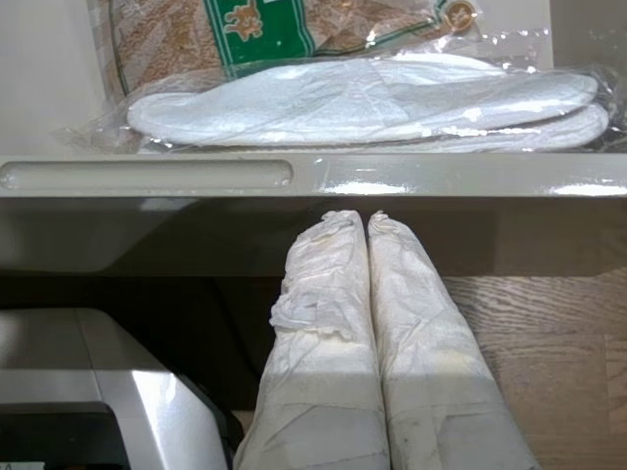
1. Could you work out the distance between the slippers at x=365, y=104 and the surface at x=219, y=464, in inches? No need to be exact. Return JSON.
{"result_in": 15}
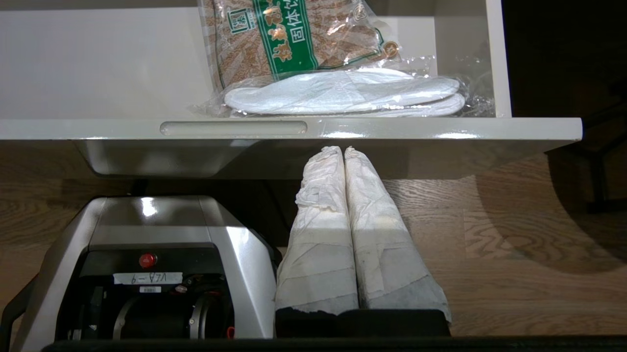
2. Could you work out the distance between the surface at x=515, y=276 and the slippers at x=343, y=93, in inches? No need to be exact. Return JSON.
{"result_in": 29}
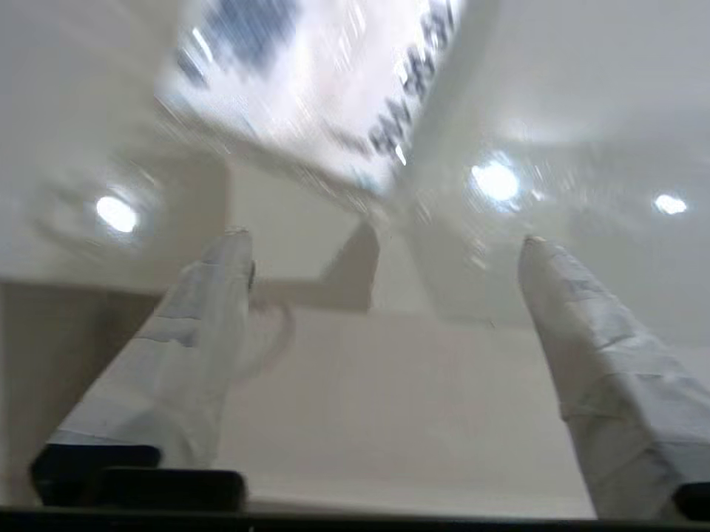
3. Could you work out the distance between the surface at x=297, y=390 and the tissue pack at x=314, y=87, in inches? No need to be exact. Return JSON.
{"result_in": 13}
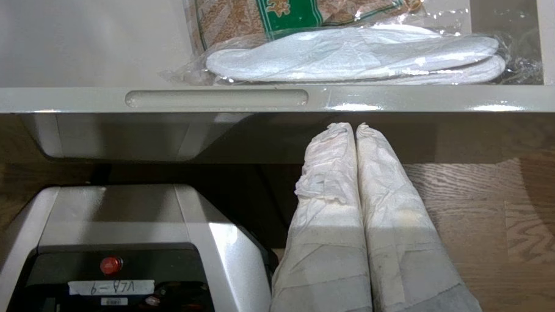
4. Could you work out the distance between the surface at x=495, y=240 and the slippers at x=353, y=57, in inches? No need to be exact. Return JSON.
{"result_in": 25}
